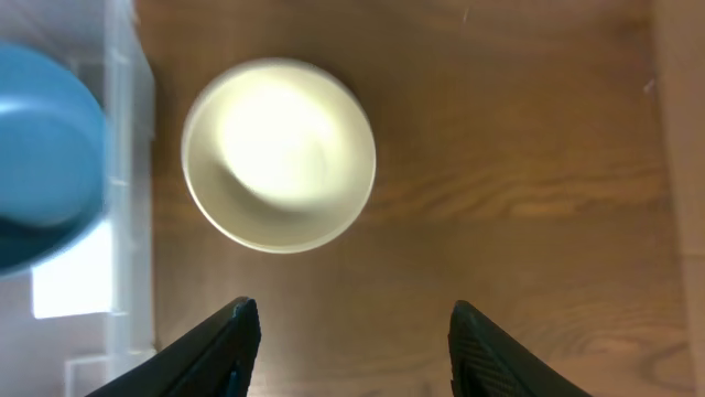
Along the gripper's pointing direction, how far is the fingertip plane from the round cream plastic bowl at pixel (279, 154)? About 29.1cm, forward only.
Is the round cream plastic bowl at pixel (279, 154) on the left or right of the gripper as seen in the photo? The answer is left.
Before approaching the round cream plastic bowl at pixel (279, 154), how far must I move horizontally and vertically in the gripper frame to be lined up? Move the gripper 7.6cm to the left and 4.5cm down.
